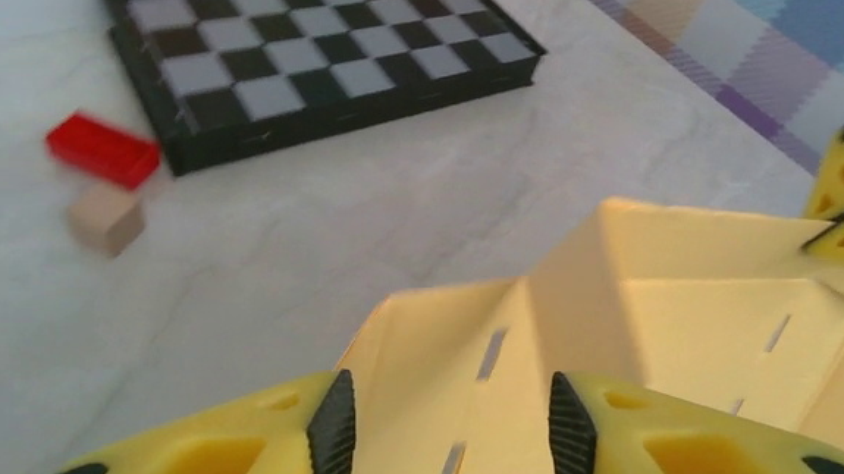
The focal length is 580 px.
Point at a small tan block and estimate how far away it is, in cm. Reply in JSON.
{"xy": [104, 219], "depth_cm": 34.2}
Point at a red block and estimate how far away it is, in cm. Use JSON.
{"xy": [118, 156], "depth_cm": 38.5}
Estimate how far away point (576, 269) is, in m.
0.14
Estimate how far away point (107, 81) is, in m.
0.45
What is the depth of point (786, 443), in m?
0.06
